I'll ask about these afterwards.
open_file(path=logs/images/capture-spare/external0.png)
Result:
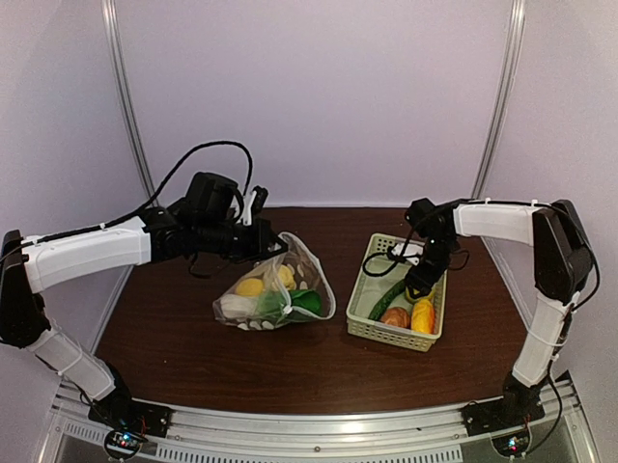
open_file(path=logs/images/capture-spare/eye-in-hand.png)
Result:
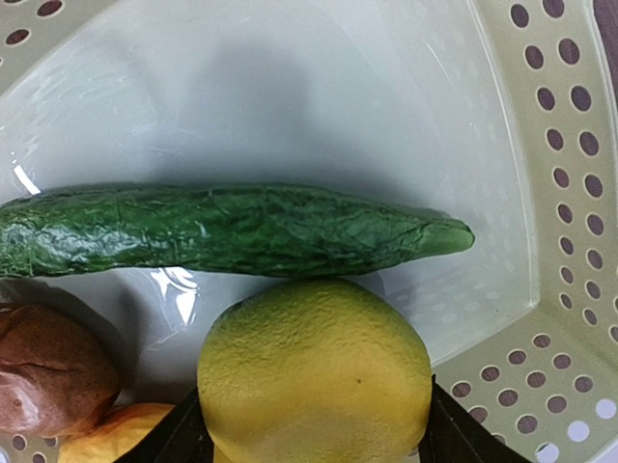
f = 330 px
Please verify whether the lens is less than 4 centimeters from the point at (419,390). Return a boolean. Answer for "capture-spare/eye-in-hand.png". false
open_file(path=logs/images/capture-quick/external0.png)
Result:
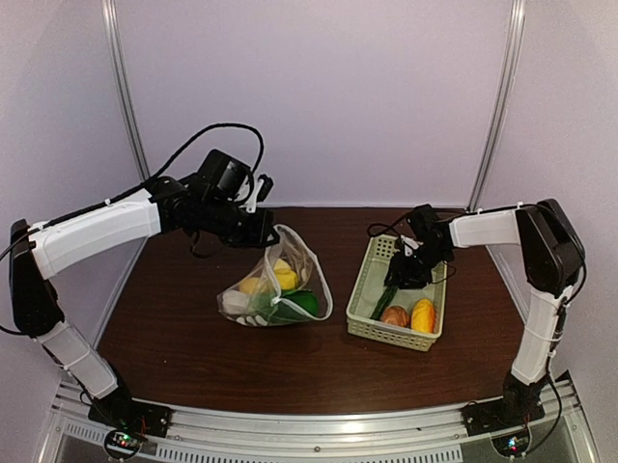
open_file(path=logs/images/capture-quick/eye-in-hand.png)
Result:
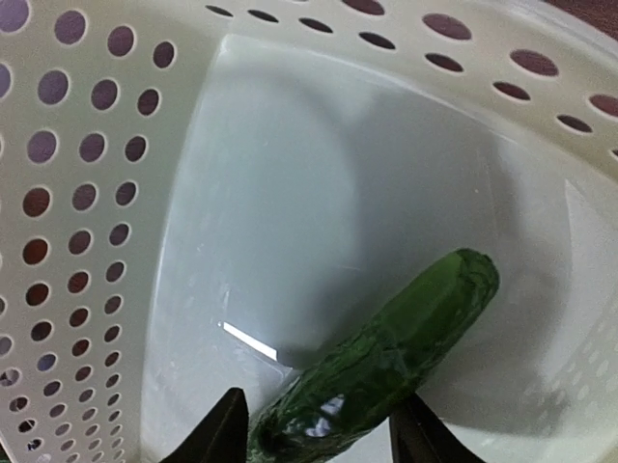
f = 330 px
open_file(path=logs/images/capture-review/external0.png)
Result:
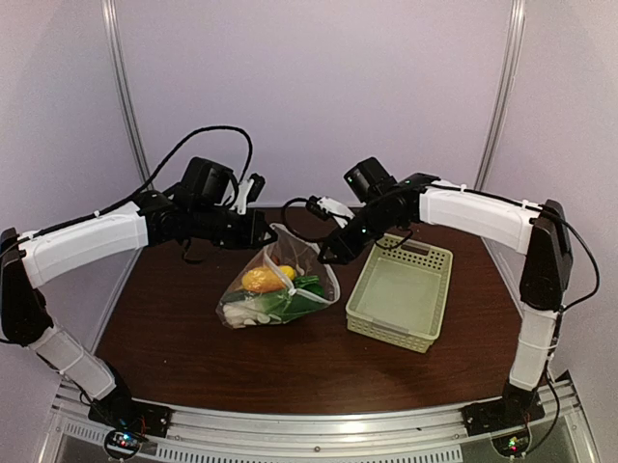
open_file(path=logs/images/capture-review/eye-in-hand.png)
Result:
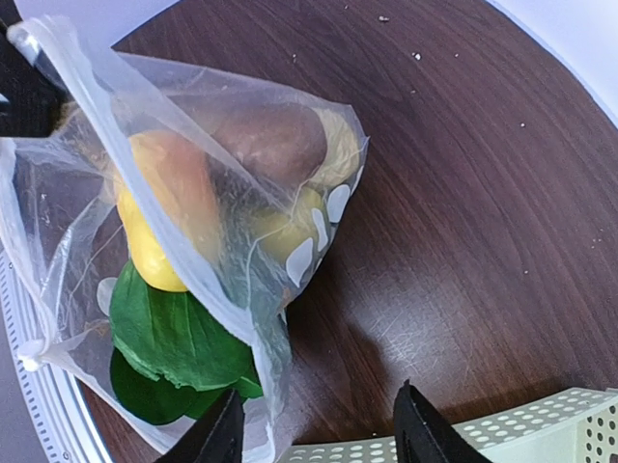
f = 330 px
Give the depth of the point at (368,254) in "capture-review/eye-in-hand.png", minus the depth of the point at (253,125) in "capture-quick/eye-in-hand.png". 17.7 centimeters
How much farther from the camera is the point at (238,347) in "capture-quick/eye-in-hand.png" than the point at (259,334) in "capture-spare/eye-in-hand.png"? 3.5 centimeters
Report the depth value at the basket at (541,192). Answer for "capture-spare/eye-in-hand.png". 10.9 centimeters
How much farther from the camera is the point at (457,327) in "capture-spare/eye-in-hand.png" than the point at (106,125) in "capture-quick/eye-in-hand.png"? 6.2 centimeters
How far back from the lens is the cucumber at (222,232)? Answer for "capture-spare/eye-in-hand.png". 8.3 centimeters
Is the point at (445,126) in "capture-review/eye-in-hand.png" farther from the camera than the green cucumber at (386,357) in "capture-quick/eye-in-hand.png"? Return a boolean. true
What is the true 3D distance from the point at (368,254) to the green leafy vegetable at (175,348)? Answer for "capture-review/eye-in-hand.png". 18.0 centimeters
